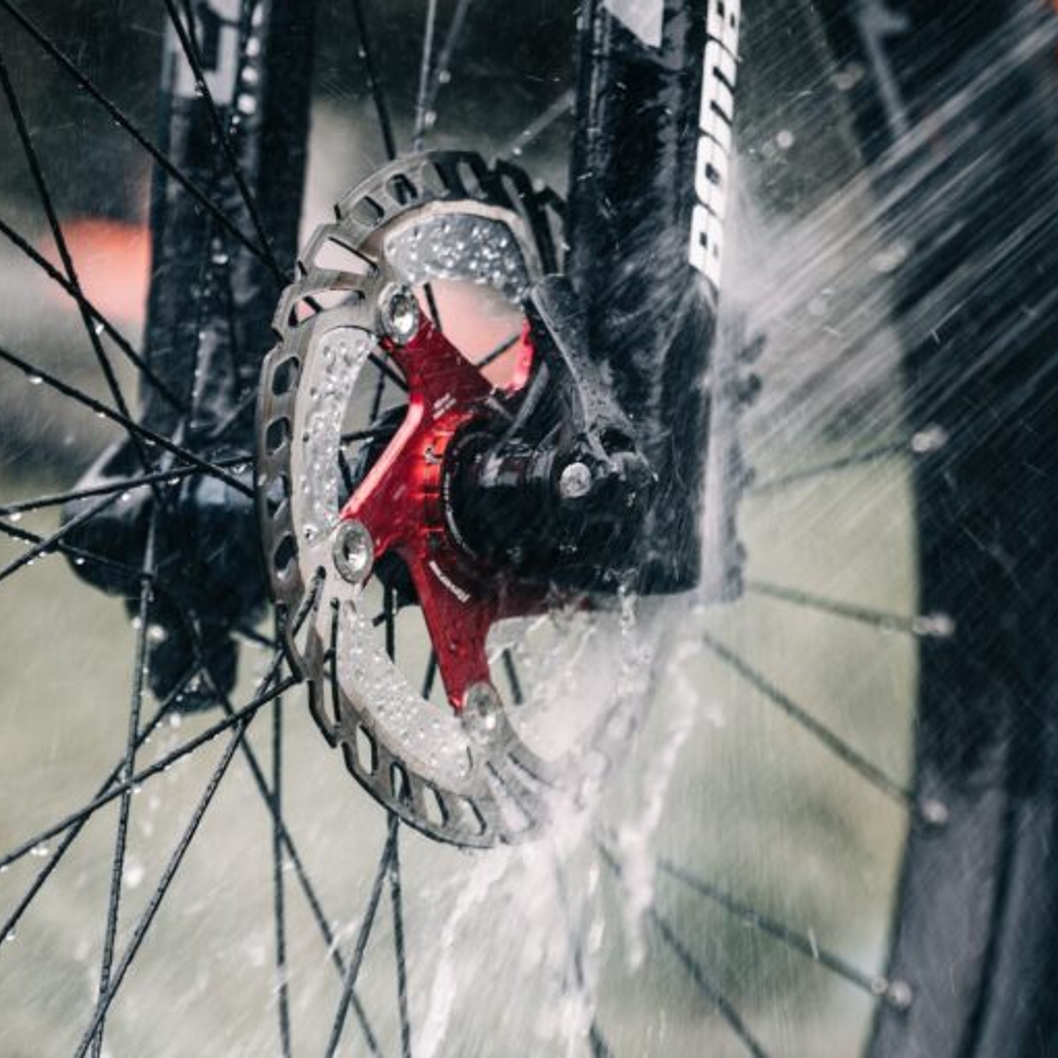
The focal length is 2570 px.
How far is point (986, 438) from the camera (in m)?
0.800
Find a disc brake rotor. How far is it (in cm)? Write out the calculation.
Position in the image: (403, 488)
Endpoints: (397, 164), (422, 830)
Size in pixels = √((422 - 397)² + (830 - 164)²) = 666 px
True size ≈ 17.0 cm
Depth = focal length · true size / size in pixels = 2570 · 17.0 / 666 = 65.6 cm
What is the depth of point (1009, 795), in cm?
79.3
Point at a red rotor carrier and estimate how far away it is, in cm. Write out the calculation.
Position in the image: (422, 507)
Endpoints: (422, 316), (459, 710)
Size in pixels = √((459 - 422)² + (710 - 316)²) = 396 px
True size ≈ 10.3 cm
Depth = focal length · true size / size in pixels = 2570 · 10.3 / 396 = 66.8 cm
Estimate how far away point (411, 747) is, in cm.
65.4
